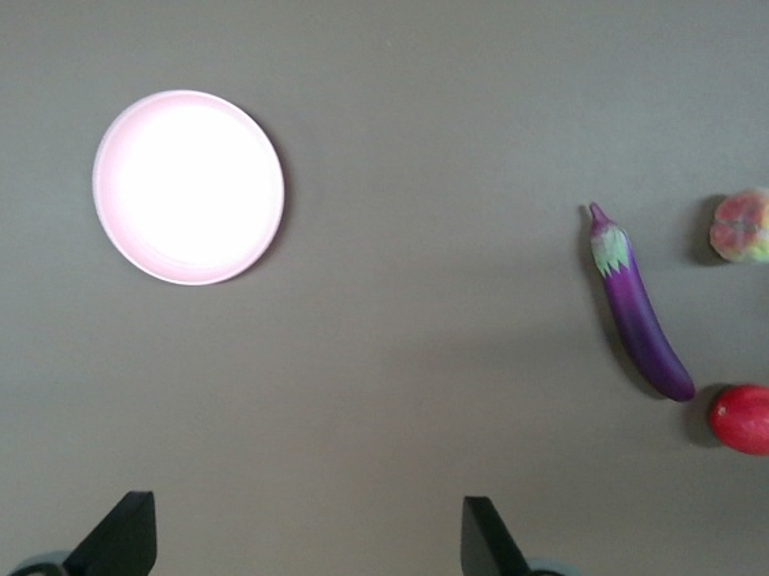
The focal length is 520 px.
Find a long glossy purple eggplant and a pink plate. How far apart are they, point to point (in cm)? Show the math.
Long glossy purple eggplant: pixel (641, 335), depth ≈ 56.5 cm
Pink plate: pixel (186, 171), depth ≈ 55.8 cm
Gap in the image plane ≈ 52.4 cm
Depth gap = 56.5 - 55.8 = 0.7 cm
Distance = sqrt(gap in the image plane^2 + depth gap^2) = sqrt(52.4^2 + 0.7^2) = 52.4 cm
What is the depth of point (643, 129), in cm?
55.6
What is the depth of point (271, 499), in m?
0.634
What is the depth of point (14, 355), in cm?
60.4
